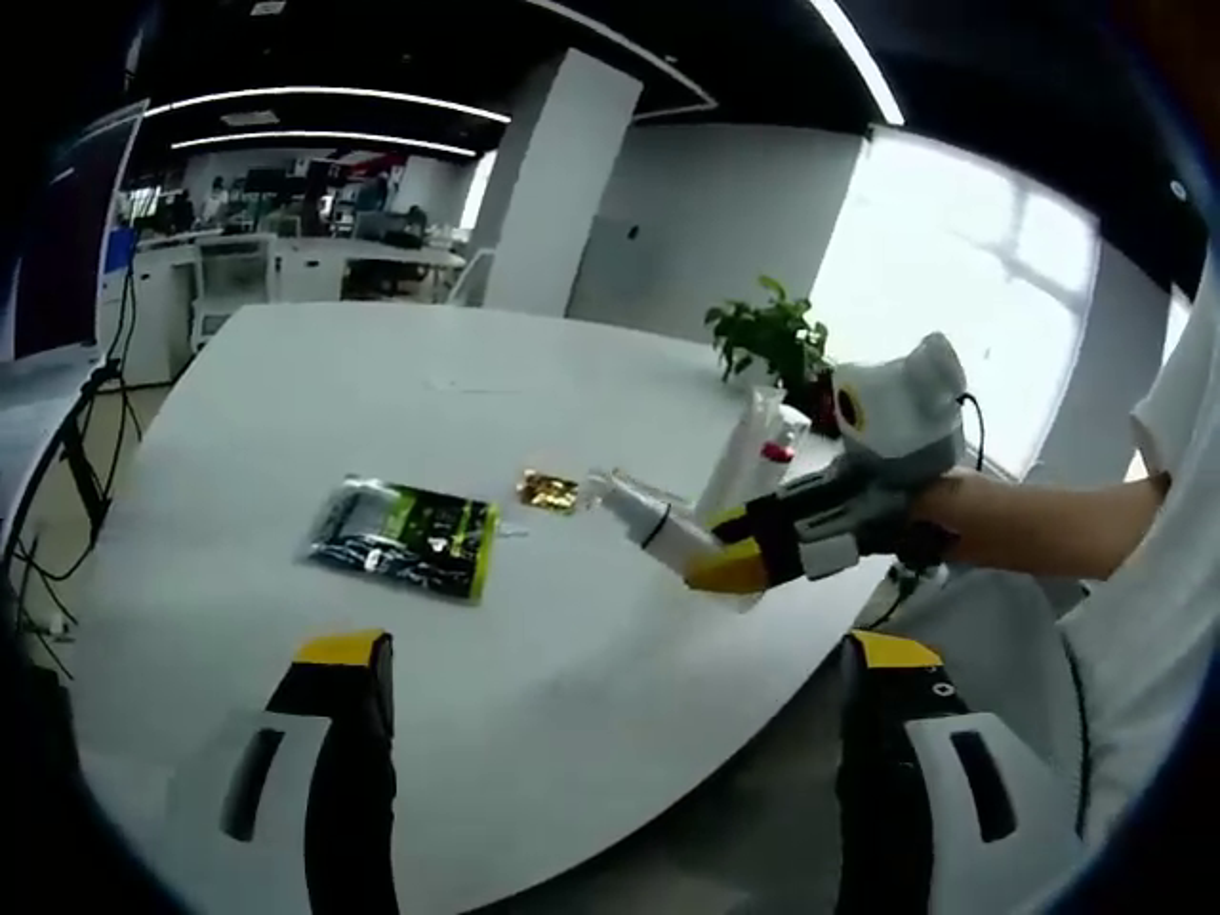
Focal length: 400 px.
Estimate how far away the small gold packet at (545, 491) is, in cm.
43.4
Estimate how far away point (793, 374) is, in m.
0.986
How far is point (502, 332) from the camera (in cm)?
93.0
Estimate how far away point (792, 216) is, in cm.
225.5
